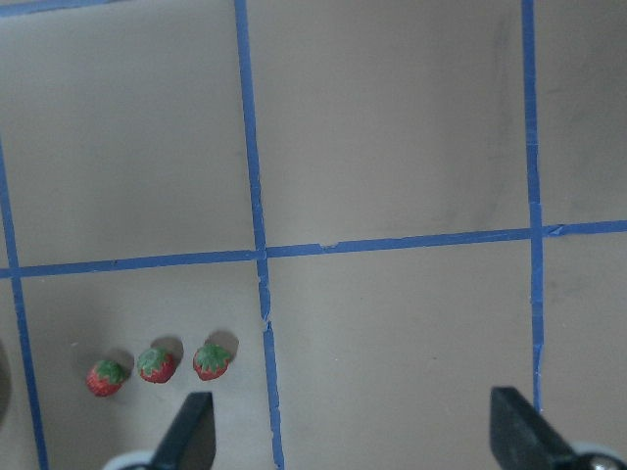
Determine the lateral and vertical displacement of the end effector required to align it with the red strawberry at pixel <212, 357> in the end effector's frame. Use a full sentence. To line the gripper up with the red strawberry at pixel <212, 357> in its own frame, it should move 11 centimetres to the left and 7 centimetres down.
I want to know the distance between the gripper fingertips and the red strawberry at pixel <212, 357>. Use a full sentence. Measured at the fingertips, my distance to the red strawberry at pixel <212, 357> is 27 centimetres.
